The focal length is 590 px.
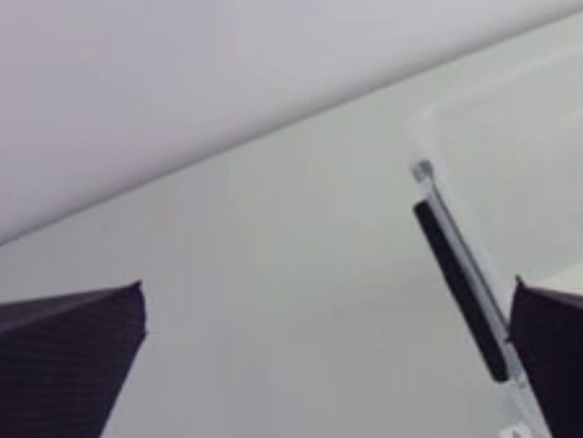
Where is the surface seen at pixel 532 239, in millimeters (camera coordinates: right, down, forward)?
(183, 19, 422)

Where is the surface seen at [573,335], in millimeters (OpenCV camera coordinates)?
(43, 19, 83)

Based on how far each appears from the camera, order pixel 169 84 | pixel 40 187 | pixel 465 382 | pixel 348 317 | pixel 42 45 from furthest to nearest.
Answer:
pixel 40 187, pixel 169 84, pixel 42 45, pixel 348 317, pixel 465 382

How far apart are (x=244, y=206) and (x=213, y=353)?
151mm

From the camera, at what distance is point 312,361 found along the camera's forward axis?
0.43 metres

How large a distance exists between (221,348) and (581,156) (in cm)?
30.1

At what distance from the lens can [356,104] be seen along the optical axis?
0.58 meters

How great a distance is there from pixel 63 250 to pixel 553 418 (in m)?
0.58

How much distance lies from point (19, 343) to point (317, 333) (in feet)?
1.25

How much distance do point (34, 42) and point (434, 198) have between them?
15.58 inches

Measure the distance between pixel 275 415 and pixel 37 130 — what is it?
361 millimetres

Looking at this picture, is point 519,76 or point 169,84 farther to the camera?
point 169,84

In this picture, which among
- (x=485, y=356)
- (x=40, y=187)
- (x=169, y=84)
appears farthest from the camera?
(x=40, y=187)

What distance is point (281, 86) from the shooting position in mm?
575

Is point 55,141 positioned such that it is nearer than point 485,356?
No

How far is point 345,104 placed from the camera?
590 millimetres

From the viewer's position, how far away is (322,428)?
0.39 m

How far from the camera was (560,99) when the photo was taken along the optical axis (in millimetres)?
294

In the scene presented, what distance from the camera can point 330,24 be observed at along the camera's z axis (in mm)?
532

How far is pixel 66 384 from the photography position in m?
0.08

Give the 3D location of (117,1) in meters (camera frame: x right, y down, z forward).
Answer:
(-0.154, -0.186, 0.471)

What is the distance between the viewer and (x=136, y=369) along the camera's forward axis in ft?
1.55

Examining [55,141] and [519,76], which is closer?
[519,76]
